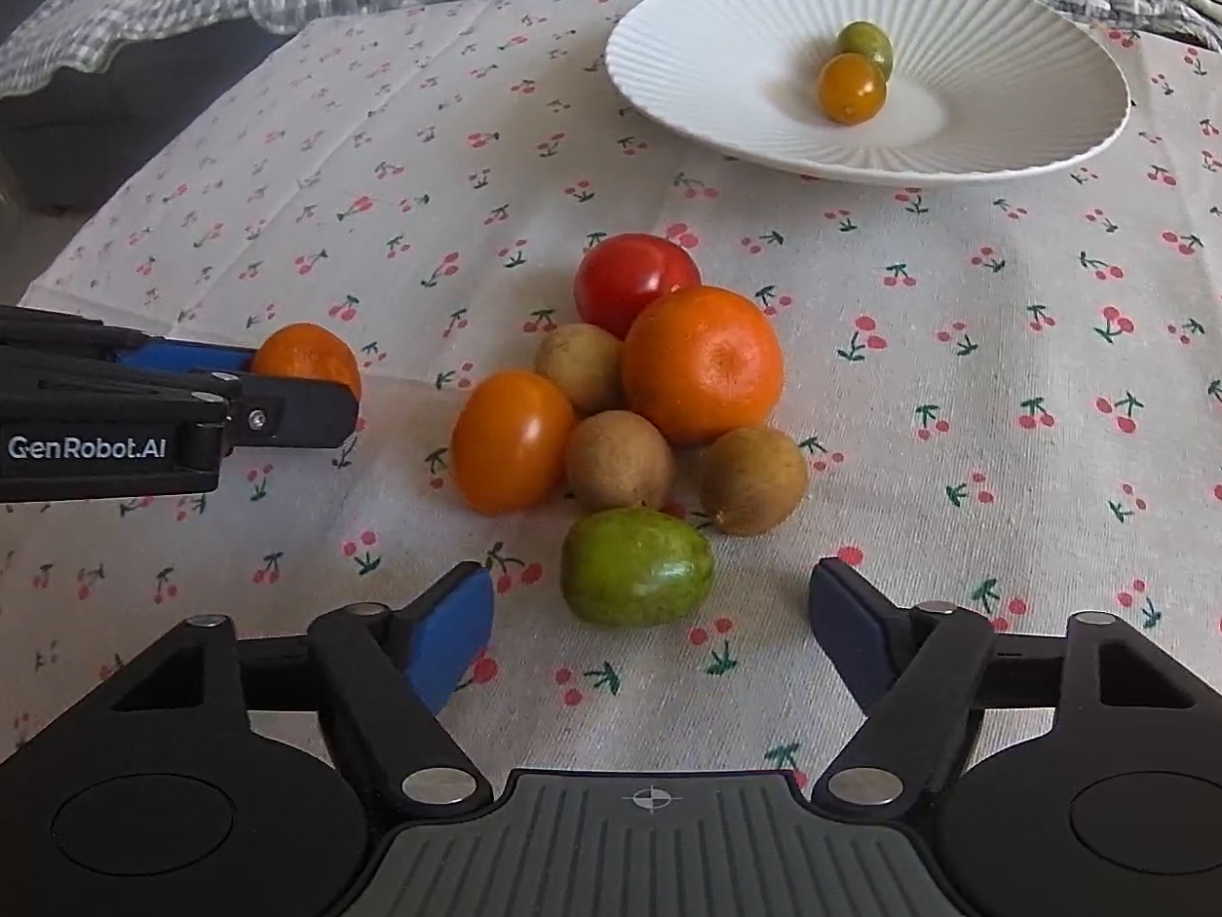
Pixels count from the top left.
The white plate appears at a camera distance of 10.5 inches.
A gripper closing on the green fruit seen at (633, 567) needs an opening of about 1.3 inches.
Measured point to point, the white plate seen at (1002, 88) and the red tomato seen at (629, 272) are 7.7 inches apart.
From where the picture was taken, the green fruit seen at (633, 567) is about 6.0 inches away.
